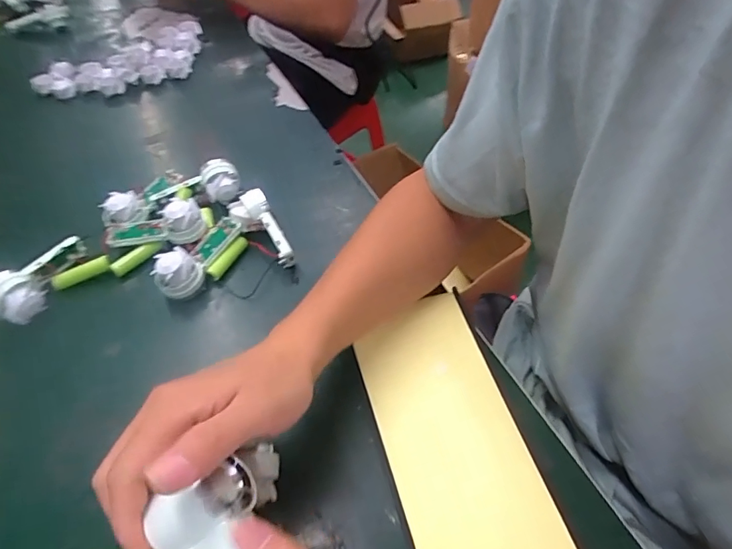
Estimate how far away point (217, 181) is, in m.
0.495
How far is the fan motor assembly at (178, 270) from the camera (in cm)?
44.0
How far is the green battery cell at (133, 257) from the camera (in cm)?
46.7
